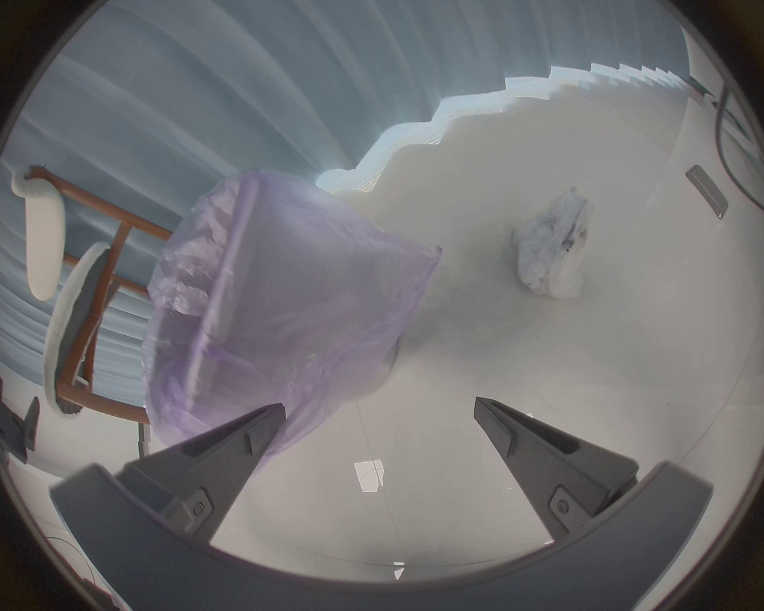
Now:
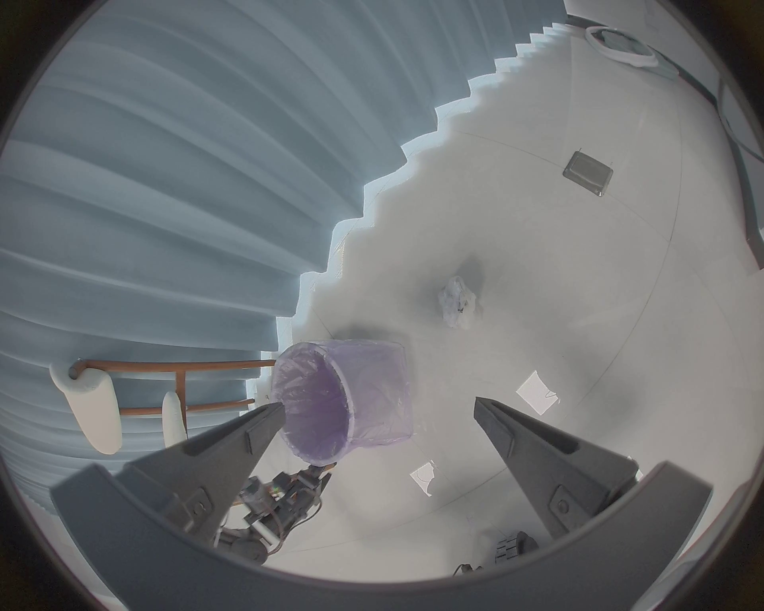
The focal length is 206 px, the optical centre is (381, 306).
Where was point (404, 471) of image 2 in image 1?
[340, 489]
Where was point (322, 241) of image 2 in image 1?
[366, 136]
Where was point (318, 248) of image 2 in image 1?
[356, 137]
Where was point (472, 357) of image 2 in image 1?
[540, 352]
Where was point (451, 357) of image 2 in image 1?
[504, 338]
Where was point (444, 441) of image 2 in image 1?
[425, 479]
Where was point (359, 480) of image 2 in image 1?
[276, 465]
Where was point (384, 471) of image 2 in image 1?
[312, 474]
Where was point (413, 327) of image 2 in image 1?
[453, 268]
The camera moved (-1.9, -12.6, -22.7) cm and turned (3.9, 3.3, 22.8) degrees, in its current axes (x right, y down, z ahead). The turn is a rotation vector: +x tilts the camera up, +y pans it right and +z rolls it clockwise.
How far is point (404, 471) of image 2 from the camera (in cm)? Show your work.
Same point in image 1: (340, 489)
Lens distortion: too large to triangulate
Estimated depth ≈ 47.7 cm
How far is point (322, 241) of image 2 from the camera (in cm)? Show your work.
Same point in image 1: (366, 136)
Lens distortion: too large to triangulate
Estimated depth ≈ 67.9 cm
